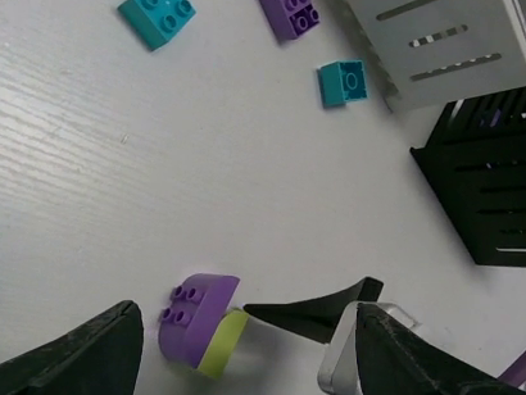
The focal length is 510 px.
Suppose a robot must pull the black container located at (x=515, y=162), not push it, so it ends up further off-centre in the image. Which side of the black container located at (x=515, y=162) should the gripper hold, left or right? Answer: right
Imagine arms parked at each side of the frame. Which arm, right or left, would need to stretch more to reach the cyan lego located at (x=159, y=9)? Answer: right
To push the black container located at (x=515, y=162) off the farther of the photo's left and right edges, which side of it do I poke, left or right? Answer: right
